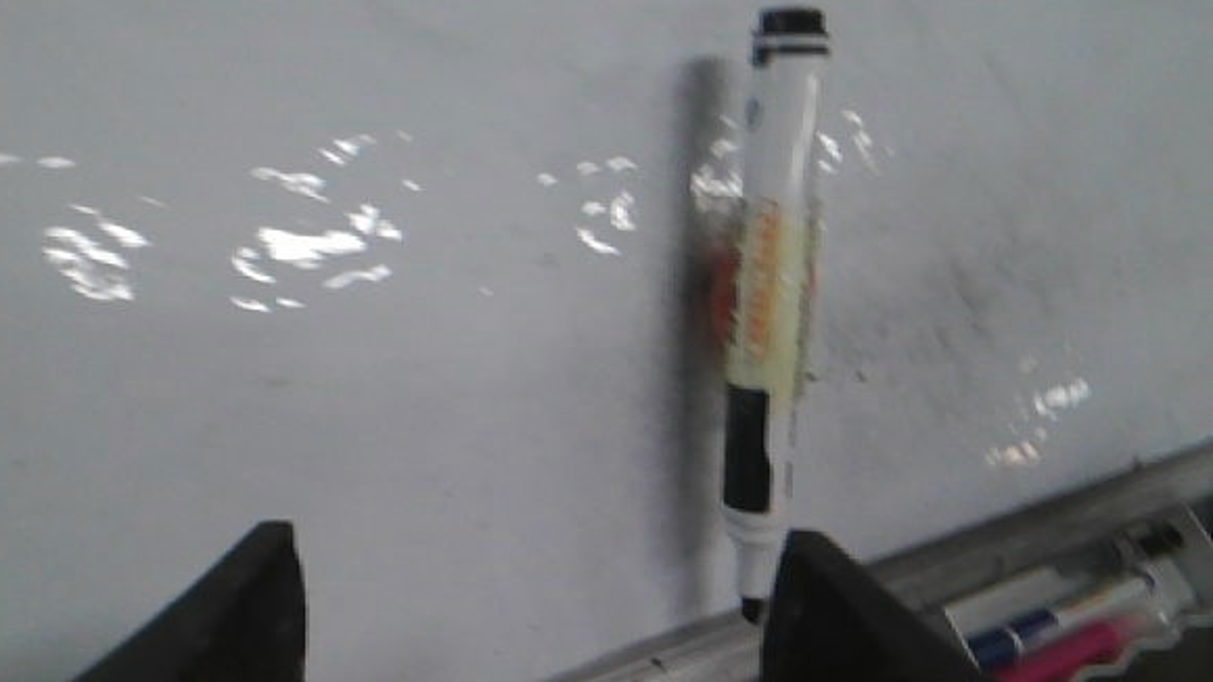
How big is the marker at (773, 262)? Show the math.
True span ≈ 13.6 cm
Opposite edges: (744, 615), (795, 8)
Apparent span = √((795 - 744)² + (615 - 8)²) = 609 px
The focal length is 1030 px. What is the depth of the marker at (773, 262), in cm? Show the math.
Depth = focal length × true span / apparent span = 1030 × 13.6 / 609 = 23.0 cm
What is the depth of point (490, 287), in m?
0.211
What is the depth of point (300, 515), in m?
0.198
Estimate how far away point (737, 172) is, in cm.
23.9
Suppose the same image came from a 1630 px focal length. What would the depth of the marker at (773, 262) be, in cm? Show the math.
Depth = focal length × true span / apparent span = 1630 × 13.6 / 609 = 36.4 cm
